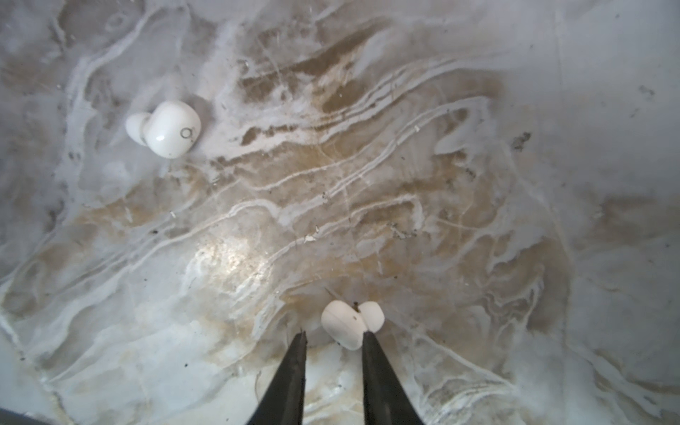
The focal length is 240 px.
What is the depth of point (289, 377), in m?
0.07
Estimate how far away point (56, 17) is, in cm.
9.5
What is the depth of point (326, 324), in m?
0.11
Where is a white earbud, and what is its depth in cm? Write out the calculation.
Location: (166, 130)
Edges: (150, 148), (178, 100)
Span in the image = sqrt((178 - 150)^2 + (148 - 100)^2) = 56 px
Real span: about 2.0 cm
Distance = focal length * real span / span in the image = 240 * 2.0 / 56 = 8.6 cm
